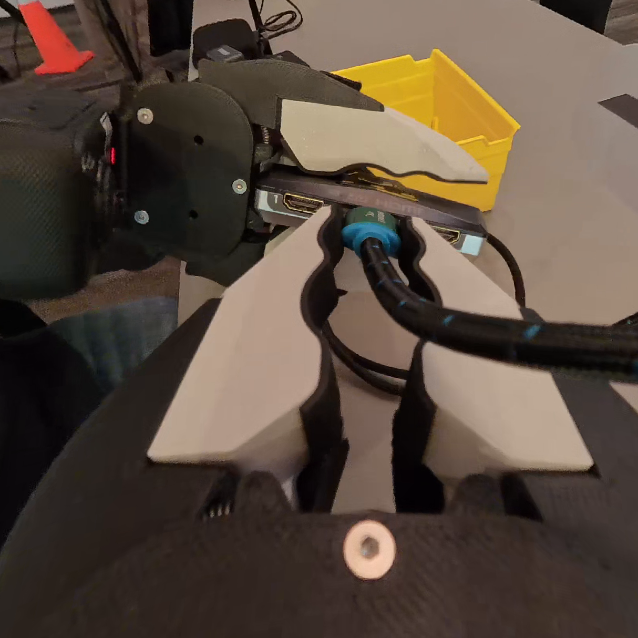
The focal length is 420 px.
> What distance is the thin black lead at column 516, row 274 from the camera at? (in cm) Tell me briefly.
Around 32.5 cm.
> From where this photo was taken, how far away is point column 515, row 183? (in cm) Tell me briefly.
44.6 cm, roughly.
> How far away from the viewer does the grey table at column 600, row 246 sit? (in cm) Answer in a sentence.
It's 37.0 cm away.
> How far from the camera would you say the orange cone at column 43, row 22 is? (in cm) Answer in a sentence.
It's roughly 281.1 cm from the lens.
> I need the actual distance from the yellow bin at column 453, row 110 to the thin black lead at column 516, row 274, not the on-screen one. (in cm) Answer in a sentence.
I'd say 25.2 cm.
